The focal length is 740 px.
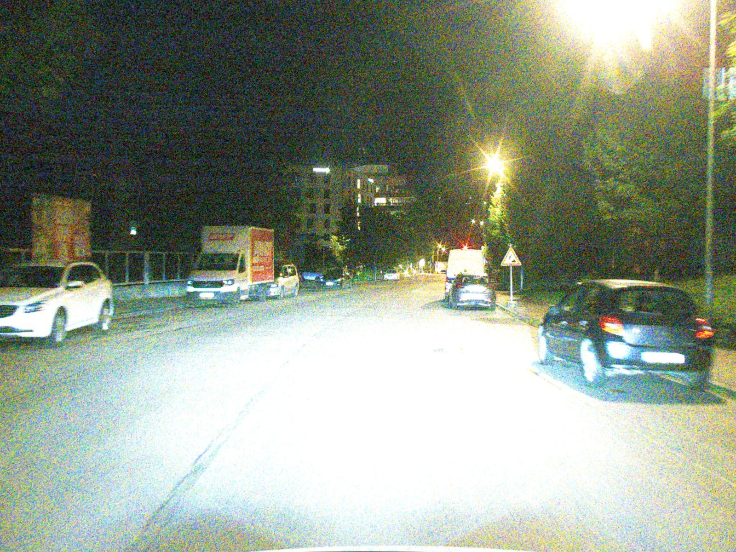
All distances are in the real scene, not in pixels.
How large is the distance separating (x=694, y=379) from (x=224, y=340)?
9.68 m

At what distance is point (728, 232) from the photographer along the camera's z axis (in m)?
51.8

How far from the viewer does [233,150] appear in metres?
39.0

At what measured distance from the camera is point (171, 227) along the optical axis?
3678cm

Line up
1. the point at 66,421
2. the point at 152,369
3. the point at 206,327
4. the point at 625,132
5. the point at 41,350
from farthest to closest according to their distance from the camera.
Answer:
the point at 625,132
the point at 206,327
the point at 41,350
the point at 152,369
the point at 66,421

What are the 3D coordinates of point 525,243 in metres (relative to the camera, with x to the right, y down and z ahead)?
(8.28, -1.66, 39.20)

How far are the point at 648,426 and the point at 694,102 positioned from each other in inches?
757

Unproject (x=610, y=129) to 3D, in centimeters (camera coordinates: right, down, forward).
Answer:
(815, -472, 2507)

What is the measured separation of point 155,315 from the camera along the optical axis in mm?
24426

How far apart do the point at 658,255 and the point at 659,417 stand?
63.8ft

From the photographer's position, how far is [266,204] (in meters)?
38.1

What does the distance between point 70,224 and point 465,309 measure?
15.2m

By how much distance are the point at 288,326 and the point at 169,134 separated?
23499mm

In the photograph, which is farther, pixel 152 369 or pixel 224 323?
pixel 224 323

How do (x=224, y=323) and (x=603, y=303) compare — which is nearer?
(x=603, y=303)

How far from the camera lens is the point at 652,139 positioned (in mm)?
27088

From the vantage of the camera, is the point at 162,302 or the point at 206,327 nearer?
the point at 206,327

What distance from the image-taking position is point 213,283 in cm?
2885

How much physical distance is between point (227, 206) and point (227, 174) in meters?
1.61

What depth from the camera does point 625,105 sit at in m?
27.0

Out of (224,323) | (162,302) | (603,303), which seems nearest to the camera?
(603,303)

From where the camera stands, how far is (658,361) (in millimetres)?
9584

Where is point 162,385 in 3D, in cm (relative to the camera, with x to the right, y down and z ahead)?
(-279, 142, 1007)
